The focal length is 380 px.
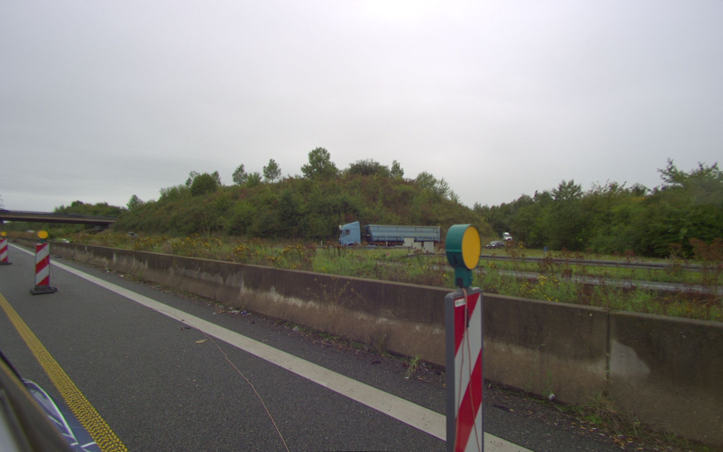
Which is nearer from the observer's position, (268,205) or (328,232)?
(328,232)

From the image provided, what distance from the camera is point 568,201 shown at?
39009mm

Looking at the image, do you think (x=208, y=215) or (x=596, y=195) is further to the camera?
(x=208, y=215)

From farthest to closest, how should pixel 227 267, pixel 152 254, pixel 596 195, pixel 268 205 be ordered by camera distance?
pixel 268 205, pixel 596 195, pixel 152 254, pixel 227 267

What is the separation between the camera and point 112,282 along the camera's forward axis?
11066 mm

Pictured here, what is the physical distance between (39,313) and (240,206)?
59.4 meters

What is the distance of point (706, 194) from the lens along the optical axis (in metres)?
26.3

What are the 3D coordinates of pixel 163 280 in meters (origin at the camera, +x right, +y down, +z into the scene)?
(-5.10, 1.43, 9.97)

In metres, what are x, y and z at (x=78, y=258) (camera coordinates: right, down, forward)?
(-13.74, 1.63, 18.64)

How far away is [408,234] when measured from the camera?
5115cm

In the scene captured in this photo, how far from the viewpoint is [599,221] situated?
34449 mm

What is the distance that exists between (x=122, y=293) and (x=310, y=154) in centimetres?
7267

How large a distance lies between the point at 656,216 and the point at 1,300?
35.4 m

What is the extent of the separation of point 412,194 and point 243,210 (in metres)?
31.1

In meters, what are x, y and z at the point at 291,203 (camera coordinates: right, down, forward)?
(-10.45, -3.29, 60.91)

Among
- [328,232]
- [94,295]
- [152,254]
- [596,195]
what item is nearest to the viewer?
[94,295]

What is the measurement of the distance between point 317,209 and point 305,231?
13.1 ft

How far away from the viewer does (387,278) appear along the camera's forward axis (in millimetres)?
6119

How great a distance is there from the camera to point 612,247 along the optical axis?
32.2 m

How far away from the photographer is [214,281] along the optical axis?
310 inches

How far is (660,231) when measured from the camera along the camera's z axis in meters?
26.7

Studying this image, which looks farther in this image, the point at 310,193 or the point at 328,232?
the point at 310,193

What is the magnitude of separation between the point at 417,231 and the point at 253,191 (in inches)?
1523
